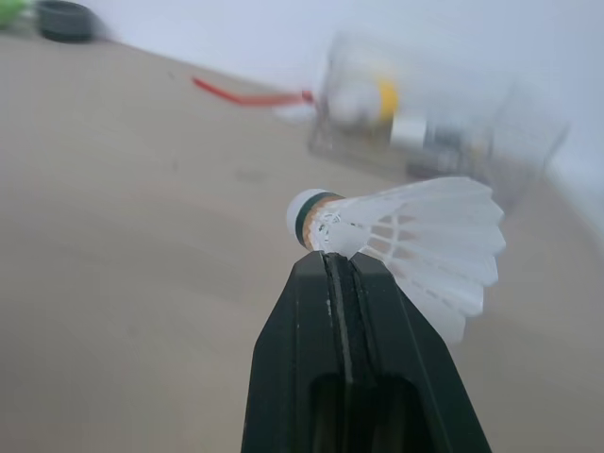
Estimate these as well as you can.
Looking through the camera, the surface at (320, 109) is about forty-two centimetres away.
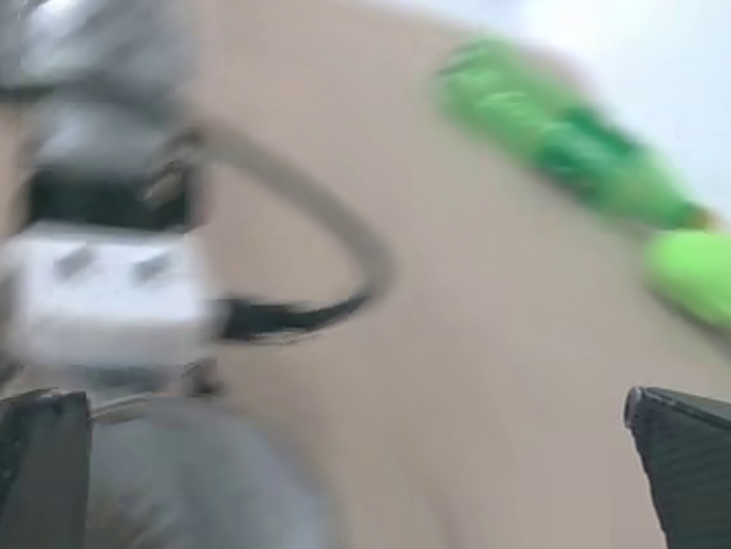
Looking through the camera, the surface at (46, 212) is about twenty-four centimetres away.
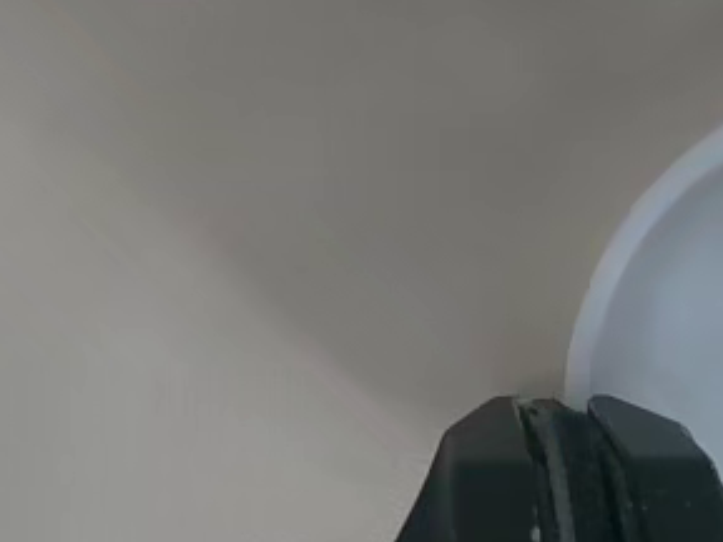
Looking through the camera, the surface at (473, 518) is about seven centimetres away.
